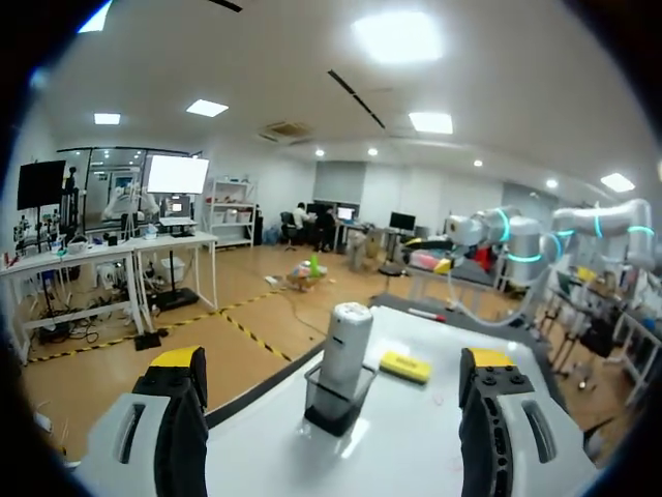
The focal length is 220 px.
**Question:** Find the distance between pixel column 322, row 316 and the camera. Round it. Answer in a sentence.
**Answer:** I'd say 7 ft.

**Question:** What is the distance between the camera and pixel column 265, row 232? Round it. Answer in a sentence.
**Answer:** I'd say 17 ft.

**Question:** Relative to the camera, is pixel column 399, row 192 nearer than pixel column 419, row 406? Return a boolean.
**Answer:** False

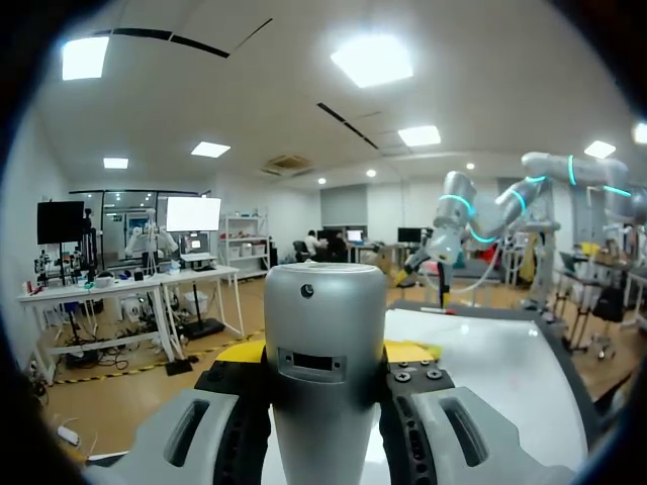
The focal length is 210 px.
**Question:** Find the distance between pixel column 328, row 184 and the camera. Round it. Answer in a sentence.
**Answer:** I'd say 18 ft.

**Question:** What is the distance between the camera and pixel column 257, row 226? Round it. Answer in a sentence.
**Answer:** I'd say 17 ft.

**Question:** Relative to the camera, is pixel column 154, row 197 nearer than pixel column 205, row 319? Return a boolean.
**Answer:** False

